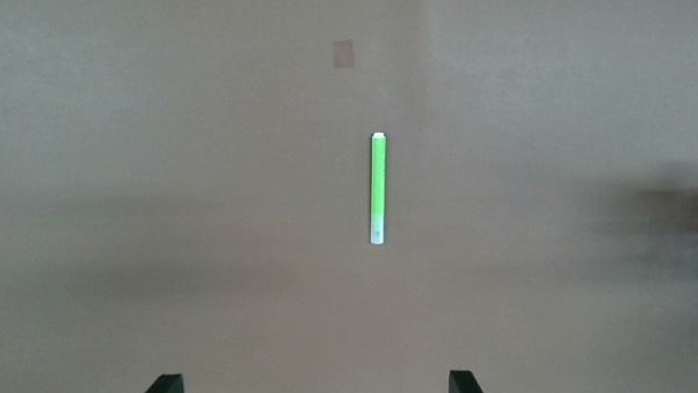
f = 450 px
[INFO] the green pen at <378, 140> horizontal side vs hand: Right.
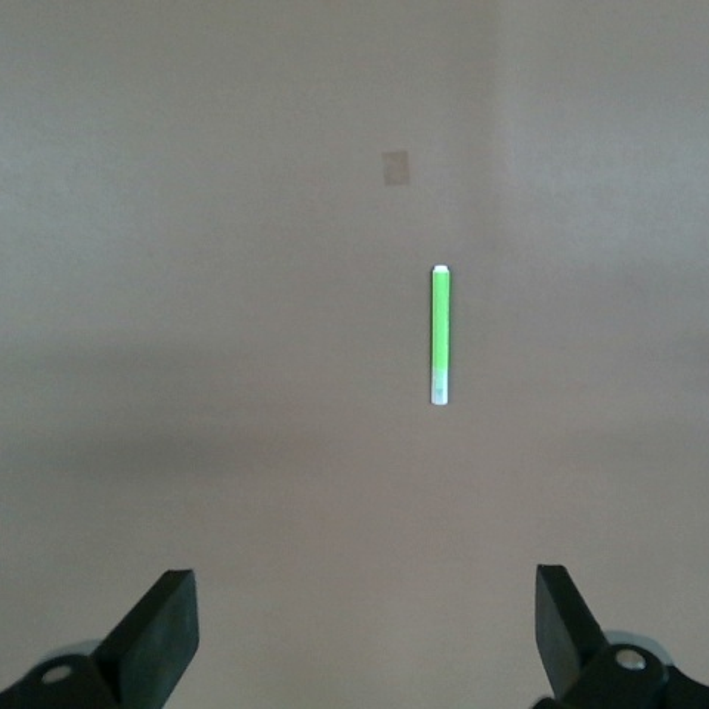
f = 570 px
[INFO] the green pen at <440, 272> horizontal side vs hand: Right.
